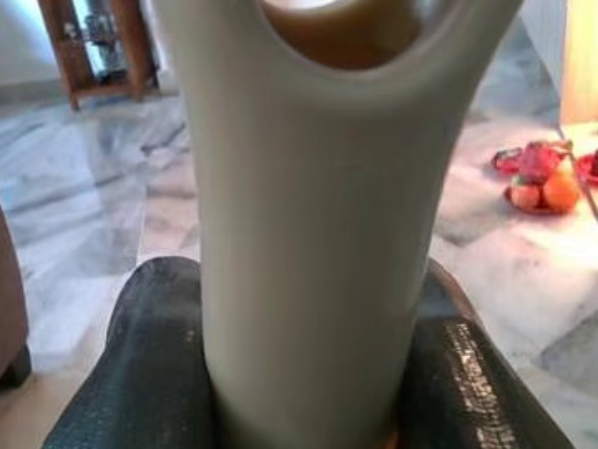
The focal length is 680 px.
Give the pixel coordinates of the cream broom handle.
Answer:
[323,182]

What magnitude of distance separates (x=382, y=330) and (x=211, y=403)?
0.02 meters

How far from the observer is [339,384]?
6.4 cm

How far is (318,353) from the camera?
6.1 cm

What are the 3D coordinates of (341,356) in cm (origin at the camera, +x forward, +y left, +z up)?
(6.2, -0.4, -1.2)

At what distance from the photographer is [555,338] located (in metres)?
1.23

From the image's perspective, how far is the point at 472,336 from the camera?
0.08 meters

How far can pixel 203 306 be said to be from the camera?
6.3cm

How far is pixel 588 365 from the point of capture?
116.6 cm

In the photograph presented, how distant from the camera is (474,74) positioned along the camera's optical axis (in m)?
0.08

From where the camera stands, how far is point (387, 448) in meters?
0.07

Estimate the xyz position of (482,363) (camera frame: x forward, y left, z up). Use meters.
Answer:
(0.077, -0.020, -0.015)
